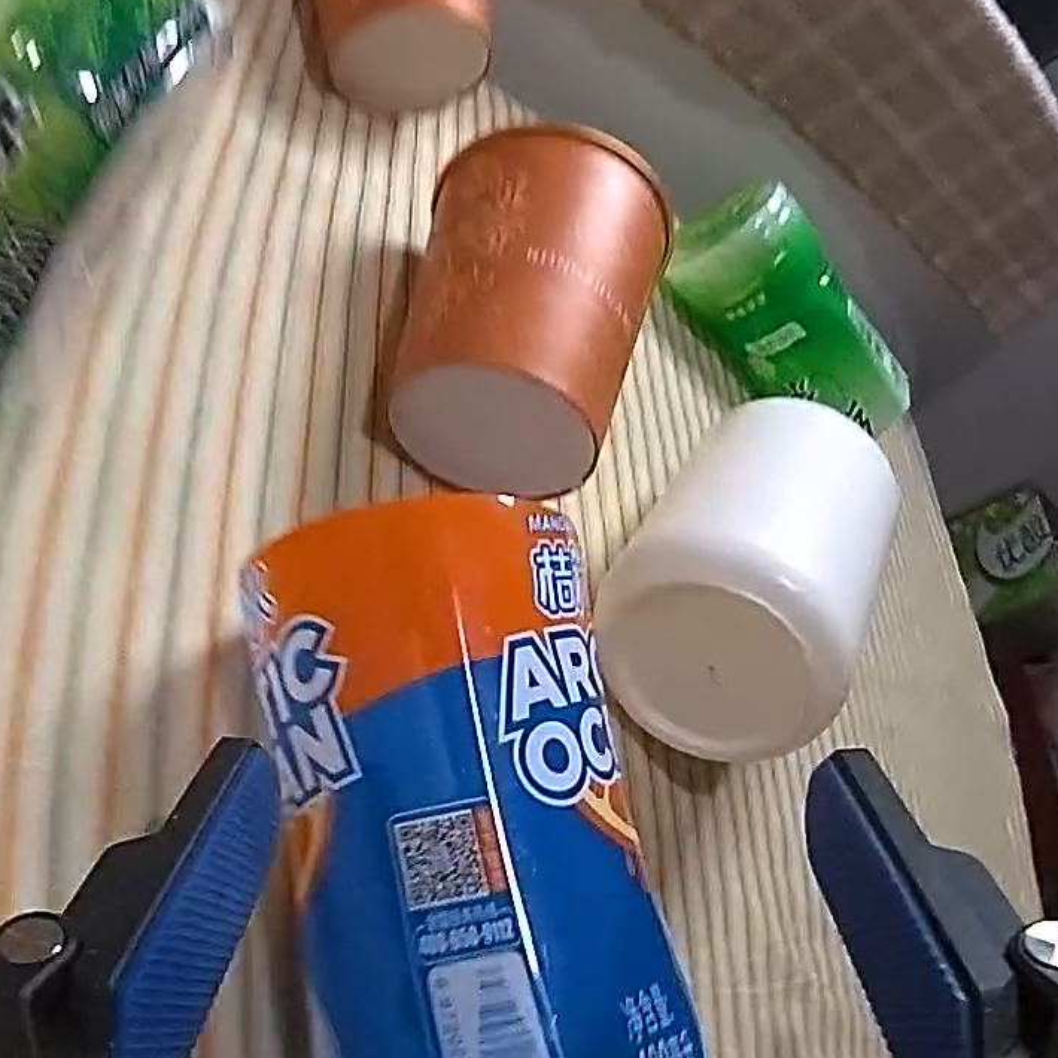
open gripper how much for the white cup? In millimetres, please. Roughly is fine. Leave out the unit. 65
distance from camera to the white cup? In millimetres, please. Roughly is fine. Leave out the unit. 212
